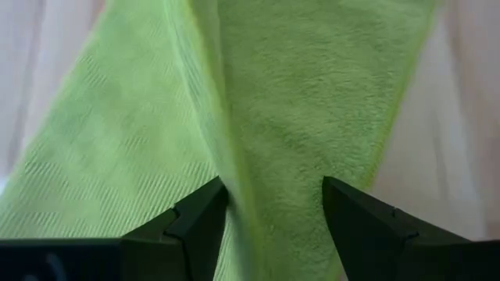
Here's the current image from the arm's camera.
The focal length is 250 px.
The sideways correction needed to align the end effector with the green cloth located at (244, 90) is 1.4 cm to the left.
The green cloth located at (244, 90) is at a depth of 11.5 cm.
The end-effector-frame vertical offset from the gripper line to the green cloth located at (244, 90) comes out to 3.9 cm up.
